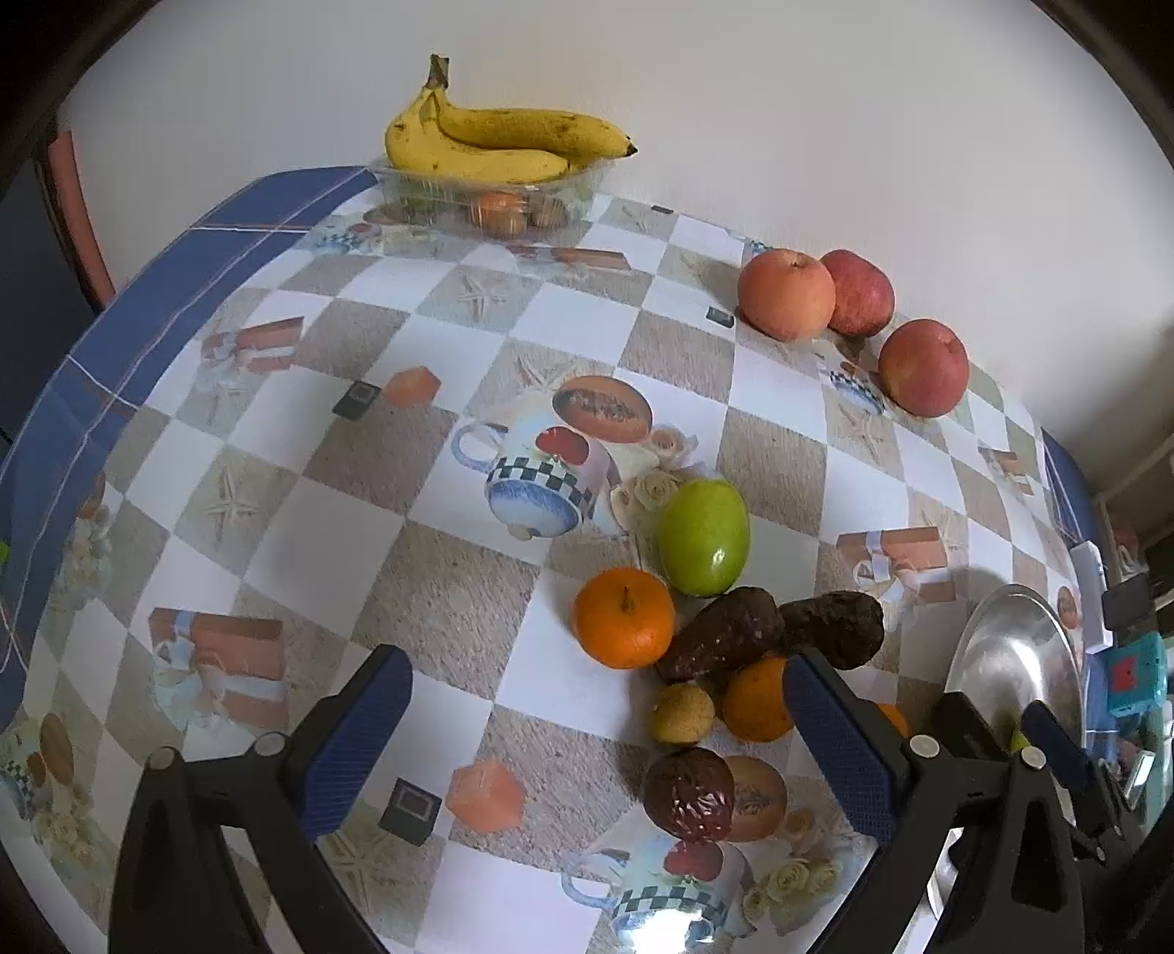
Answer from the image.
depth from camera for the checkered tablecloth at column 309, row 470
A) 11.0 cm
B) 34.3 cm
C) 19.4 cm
C
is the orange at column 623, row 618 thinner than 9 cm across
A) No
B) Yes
B
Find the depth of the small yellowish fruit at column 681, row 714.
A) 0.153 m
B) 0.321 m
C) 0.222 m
A
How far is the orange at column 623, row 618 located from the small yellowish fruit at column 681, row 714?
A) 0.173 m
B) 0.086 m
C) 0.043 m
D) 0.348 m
C
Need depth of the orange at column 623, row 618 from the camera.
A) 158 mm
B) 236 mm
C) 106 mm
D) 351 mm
A
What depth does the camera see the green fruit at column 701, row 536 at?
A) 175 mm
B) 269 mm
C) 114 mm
A
